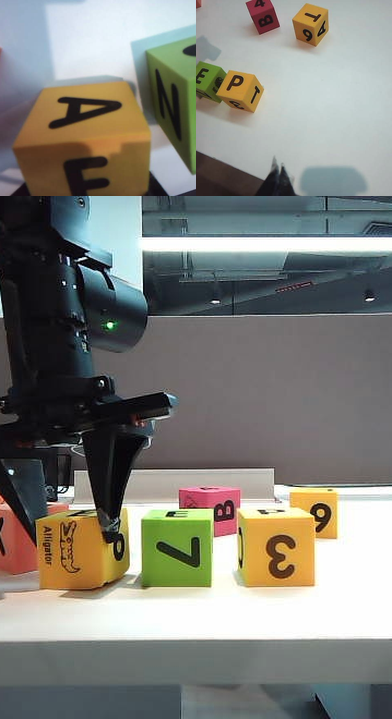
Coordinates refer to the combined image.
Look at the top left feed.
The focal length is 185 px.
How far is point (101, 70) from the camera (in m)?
0.109
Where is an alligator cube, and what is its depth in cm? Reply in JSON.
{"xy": [85, 134], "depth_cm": 7.0}
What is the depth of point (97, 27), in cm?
9.9
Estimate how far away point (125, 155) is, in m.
0.073
